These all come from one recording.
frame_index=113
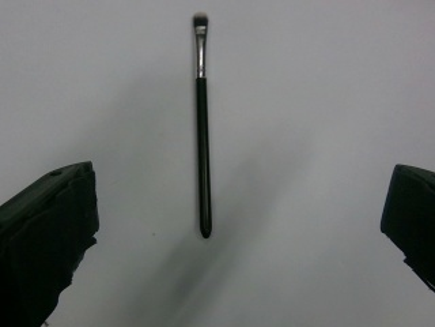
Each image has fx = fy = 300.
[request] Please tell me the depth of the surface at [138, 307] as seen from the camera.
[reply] The surface at [138, 307] sits about 17.1 cm away.
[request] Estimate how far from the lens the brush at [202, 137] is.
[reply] The brush at [202, 137] sits about 19.2 cm away.
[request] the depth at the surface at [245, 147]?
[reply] Somewhere near 19.6 cm.
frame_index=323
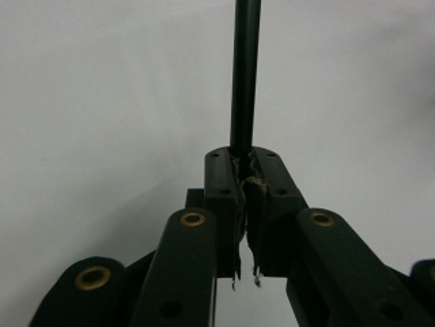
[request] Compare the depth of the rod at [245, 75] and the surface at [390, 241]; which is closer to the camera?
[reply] The nearer one is the rod at [245, 75].
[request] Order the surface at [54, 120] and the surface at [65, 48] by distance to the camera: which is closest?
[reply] The closer one is the surface at [54, 120].
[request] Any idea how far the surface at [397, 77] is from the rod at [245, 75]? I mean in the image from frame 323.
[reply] I get 24.2 cm.
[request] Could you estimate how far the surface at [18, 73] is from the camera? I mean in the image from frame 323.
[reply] Around 16.1 cm.
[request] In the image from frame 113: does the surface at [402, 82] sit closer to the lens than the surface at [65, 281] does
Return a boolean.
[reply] false
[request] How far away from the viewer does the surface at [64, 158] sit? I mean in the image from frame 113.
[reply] Roughly 18.6 cm.
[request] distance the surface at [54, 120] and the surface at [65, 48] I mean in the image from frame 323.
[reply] That's roughly 5.6 cm.
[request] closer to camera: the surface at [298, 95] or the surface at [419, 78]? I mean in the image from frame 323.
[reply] The surface at [298, 95].
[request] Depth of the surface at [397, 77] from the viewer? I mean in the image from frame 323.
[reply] 26.1 cm.
